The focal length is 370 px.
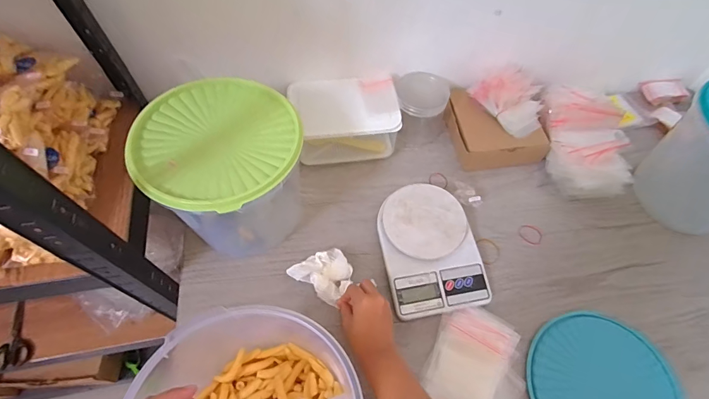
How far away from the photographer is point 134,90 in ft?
2.007

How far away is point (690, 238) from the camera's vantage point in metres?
0.619

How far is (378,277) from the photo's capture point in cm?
57.9

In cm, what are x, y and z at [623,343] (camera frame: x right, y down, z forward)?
(39.3, 20.9, 51.6)

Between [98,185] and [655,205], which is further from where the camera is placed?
[655,205]

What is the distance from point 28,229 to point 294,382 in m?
0.324

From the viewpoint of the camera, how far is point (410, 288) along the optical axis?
557 millimetres

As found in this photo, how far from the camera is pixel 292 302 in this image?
563 mm

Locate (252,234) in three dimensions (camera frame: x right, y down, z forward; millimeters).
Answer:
(-164, 57, 613)

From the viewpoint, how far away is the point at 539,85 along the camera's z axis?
0.638m

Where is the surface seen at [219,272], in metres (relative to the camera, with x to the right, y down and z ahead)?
(-0.206, 0.113, 0.584)

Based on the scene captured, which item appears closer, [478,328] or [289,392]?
[289,392]

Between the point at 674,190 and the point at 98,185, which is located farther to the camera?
the point at 674,190

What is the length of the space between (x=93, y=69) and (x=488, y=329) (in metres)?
0.719

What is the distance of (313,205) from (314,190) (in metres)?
0.034

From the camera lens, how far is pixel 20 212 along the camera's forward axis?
0.362 meters

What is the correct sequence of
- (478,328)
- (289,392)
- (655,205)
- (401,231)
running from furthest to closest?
1. (655,205)
2. (401,231)
3. (478,328)
4. (289,392)

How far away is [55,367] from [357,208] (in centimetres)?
95.6

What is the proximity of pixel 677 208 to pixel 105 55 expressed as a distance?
37.30 inches

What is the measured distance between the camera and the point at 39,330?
914 millimetres

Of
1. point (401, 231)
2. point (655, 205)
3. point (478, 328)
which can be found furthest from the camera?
point (655, 205)

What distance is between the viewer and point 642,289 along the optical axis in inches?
23.59

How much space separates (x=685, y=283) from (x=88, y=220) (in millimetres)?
872
